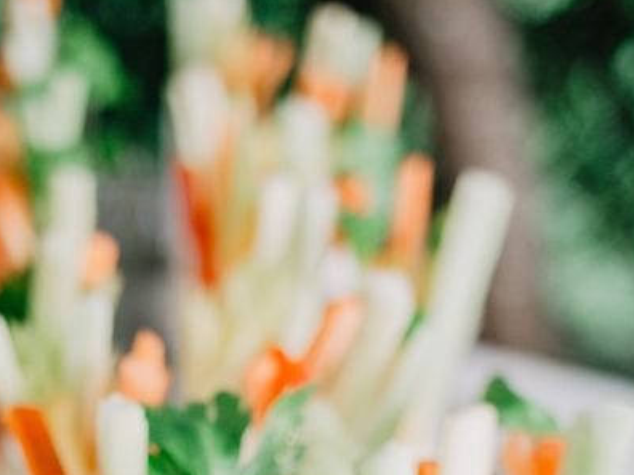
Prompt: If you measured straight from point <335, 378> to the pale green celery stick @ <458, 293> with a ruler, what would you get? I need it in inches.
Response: 3.1in

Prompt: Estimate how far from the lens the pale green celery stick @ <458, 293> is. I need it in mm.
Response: 565mm

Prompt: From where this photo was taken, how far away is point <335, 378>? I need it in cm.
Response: 50.5cm

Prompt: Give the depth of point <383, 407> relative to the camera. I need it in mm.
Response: 499mm

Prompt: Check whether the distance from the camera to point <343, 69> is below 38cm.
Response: No

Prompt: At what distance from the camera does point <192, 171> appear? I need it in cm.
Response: 63.4cm

